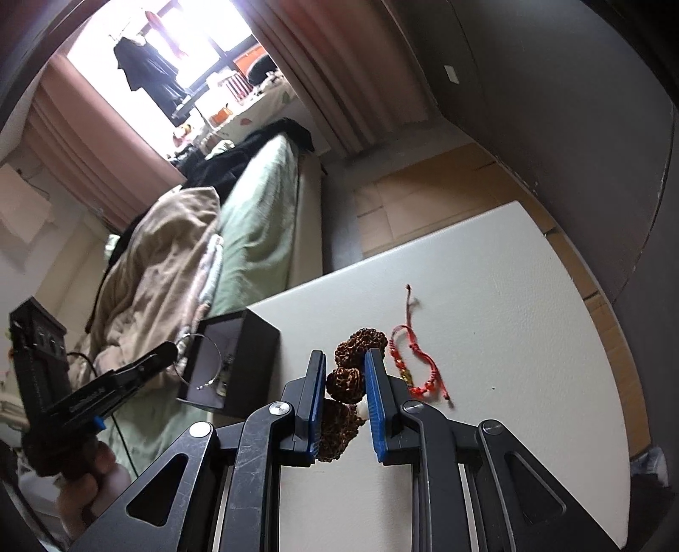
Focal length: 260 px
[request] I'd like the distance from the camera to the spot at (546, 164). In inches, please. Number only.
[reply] 20.7
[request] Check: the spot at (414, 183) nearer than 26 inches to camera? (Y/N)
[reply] N
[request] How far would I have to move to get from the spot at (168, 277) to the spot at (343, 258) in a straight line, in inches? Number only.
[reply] 26.1
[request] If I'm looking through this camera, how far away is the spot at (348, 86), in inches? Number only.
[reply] 42.6
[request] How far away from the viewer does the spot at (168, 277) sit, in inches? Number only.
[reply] 18.9
